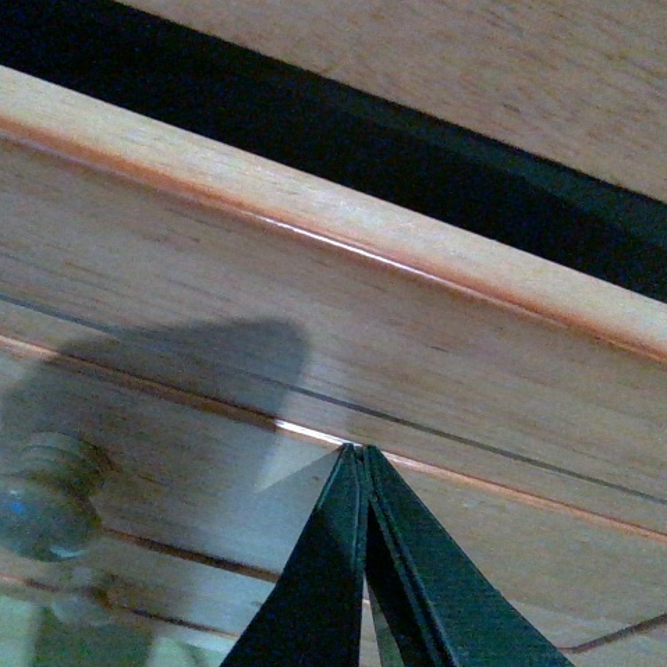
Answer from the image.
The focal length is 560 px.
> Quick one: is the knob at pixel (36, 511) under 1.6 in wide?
Yes.
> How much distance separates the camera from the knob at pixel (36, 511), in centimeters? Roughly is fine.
It's 9 cm away.
